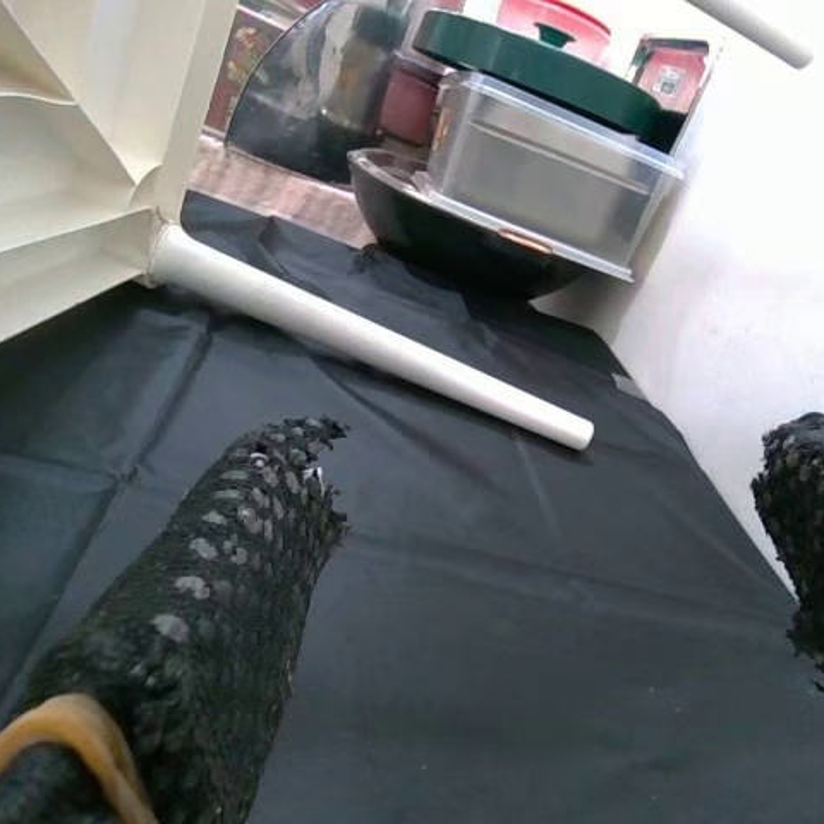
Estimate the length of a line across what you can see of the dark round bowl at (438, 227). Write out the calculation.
Real span ≈ 29.3 cm
Edges: (351, 171), (543, 294)
Span in the image = sqrt((543 - 351)^2 + (294 - 171)^2) = 228 px
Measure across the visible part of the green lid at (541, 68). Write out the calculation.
Real span ≈ 5.1 cm
Edges: (532, 92), (550, 46)
Span in the image = sqrt((550 - 532)^2 + (92 - 46)^2) = 49 px
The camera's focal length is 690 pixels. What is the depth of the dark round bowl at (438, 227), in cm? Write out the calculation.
Depth = focal length * real span / span in the image = 690 * 29.3 / 228 = 88.7 cm
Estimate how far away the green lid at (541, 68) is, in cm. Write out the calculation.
Depth = focal length * real span / span in the image = 690 * 5.1 / 49 = 71.8 cm
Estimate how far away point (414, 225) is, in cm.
84.4
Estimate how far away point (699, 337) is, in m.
0.712
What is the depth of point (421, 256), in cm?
86.8
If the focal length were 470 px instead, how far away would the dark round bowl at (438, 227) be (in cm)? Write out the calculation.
Depth = focal length * real span / span in the image = 470 * 29.3 / 228 = 60.4 cm
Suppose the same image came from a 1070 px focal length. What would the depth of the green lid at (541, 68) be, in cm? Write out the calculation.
Depth = focal length * real span / span in the image = 1070 * 5.1 / 49 = 111.4 cm
